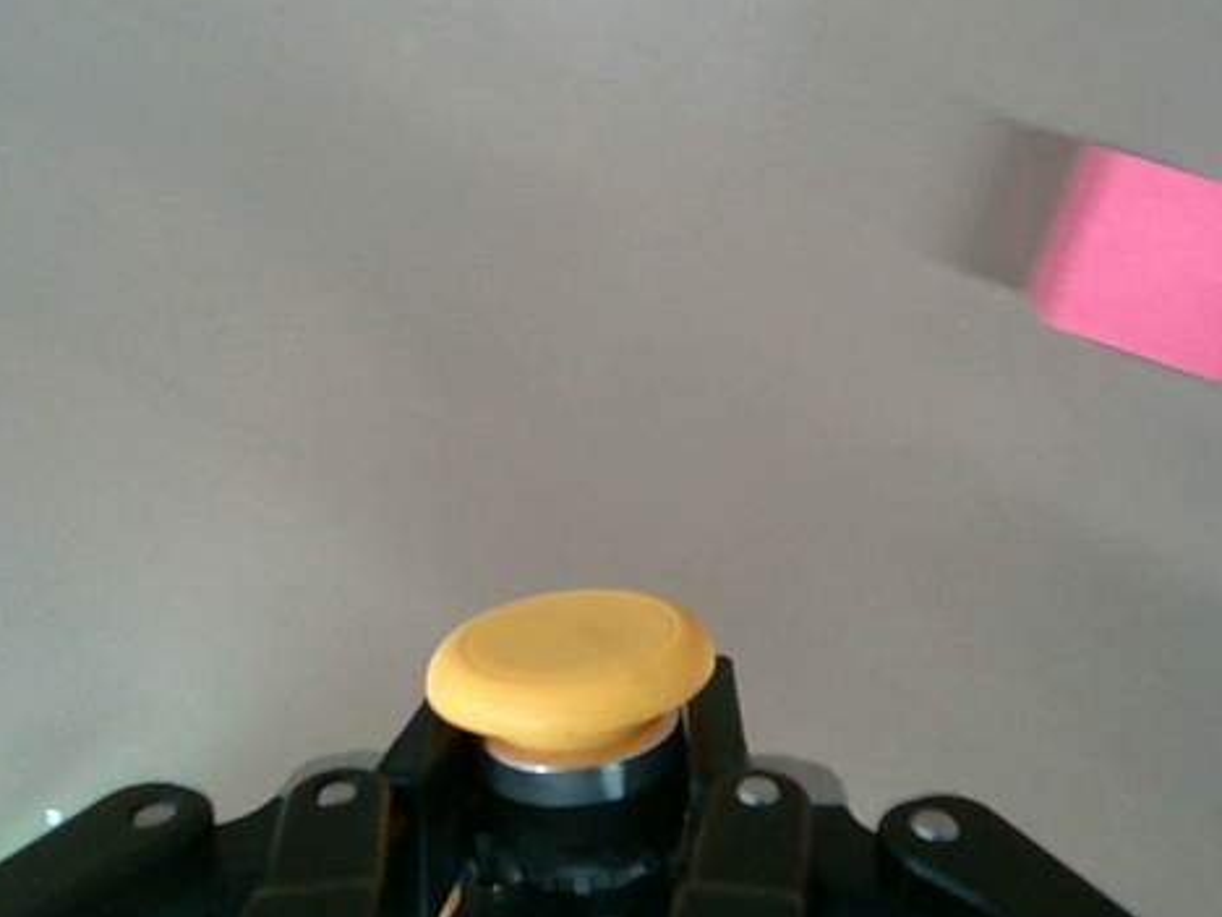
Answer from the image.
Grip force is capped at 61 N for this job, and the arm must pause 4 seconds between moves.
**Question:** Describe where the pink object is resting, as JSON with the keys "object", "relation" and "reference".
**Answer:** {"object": "pink object", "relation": "on", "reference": "grey surface"}

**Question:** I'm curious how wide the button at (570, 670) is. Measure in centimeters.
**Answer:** 3.8 centimeters

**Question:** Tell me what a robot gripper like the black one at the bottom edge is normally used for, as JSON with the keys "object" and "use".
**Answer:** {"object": "robot gripper", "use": "grasping and holding objects"}

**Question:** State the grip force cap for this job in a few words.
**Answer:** 61 N

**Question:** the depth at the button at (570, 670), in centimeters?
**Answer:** 12.4 centimeters

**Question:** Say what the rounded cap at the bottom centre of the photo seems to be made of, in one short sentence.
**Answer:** It seems to be made of plastic.

